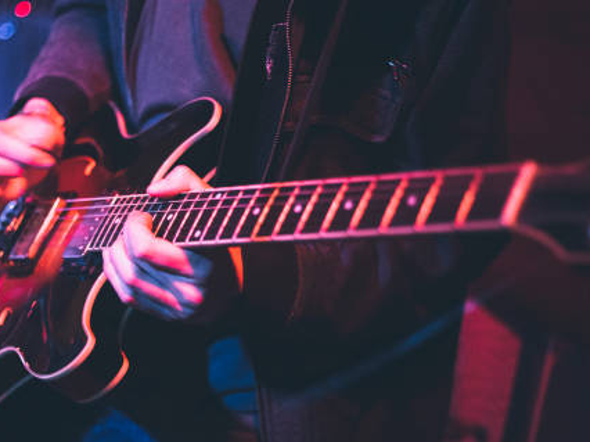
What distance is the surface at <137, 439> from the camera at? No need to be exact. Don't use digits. one thousand fifty-nine millimetres
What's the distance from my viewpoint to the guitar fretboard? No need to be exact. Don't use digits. seven hundred sixty-eight millimetres
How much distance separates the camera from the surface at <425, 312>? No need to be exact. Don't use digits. one thousand one millimetres
